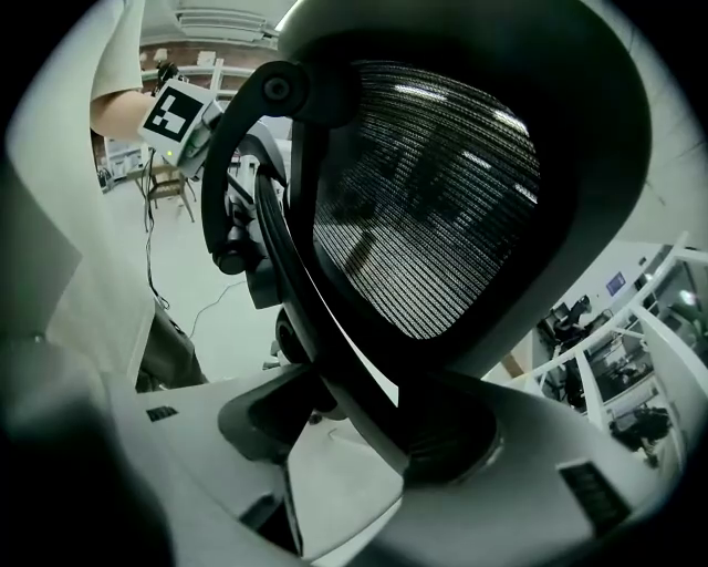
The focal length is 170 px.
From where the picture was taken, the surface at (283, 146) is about 1.58 m away.
